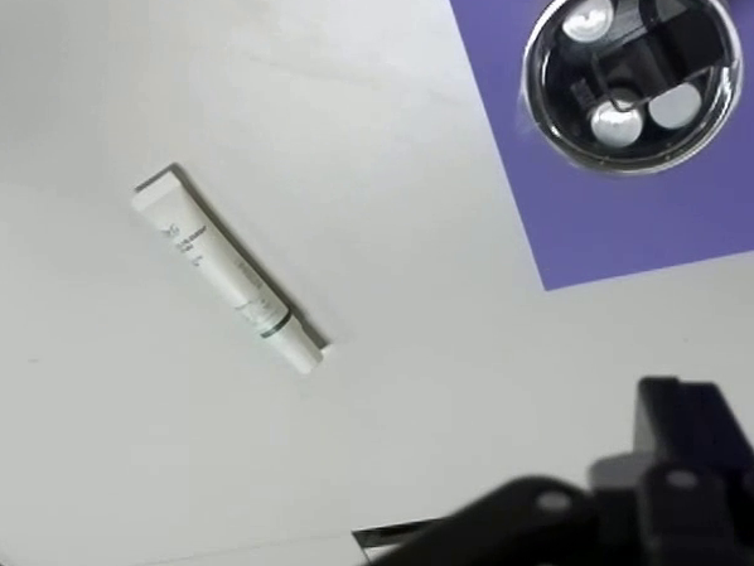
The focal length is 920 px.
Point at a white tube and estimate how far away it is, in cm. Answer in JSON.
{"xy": [162, 199], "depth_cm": 51.3}
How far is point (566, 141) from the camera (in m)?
0.381
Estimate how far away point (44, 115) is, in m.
0.497
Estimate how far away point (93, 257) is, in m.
0.552
